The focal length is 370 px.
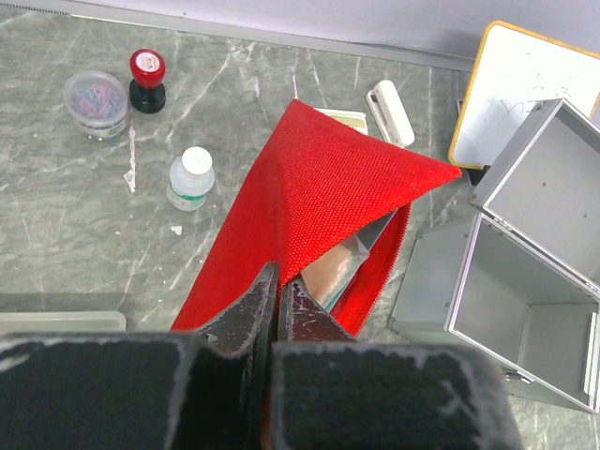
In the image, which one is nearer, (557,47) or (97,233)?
(97,233)

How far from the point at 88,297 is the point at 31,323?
2.10 inches

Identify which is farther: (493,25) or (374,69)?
(374,69)

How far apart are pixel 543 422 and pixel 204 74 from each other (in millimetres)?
731

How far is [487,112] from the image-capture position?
567 mm

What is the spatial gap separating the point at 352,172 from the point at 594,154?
519mm

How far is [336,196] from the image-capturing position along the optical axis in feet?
0.471

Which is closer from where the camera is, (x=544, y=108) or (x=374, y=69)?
(x=544, y=108)

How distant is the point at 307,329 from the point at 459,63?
75.0 cm

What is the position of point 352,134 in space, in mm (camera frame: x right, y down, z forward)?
(26, -45, 178)

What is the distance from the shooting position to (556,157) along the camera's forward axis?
0.488 meters

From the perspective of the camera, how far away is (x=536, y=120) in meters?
0.449

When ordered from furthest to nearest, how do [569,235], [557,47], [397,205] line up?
[557,47] > [569,235] > [397,205]

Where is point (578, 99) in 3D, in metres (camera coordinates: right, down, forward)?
(0.486, -0.222, 0.630)

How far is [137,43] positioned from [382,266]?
43.6 cm

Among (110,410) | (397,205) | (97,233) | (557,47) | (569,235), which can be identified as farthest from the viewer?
(557,47)

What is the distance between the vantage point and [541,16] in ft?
1.997

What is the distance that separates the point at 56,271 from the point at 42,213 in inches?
2.51

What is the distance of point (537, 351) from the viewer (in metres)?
0.559

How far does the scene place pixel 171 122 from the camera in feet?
1.493

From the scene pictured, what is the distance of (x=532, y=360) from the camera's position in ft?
1.836

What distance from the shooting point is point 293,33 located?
55.7cm

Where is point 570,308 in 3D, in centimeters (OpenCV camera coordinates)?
(41.0, 12.3, 54.8)
